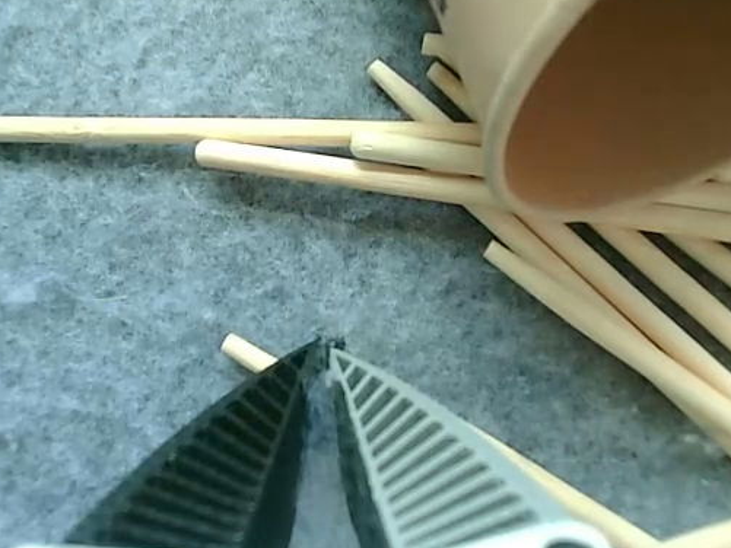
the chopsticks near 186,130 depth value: 0.14 m
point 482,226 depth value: 0.14 m
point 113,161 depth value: 0.14 m
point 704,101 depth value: 0.12 m
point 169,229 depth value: 0.14 m
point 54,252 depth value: 0.14 m
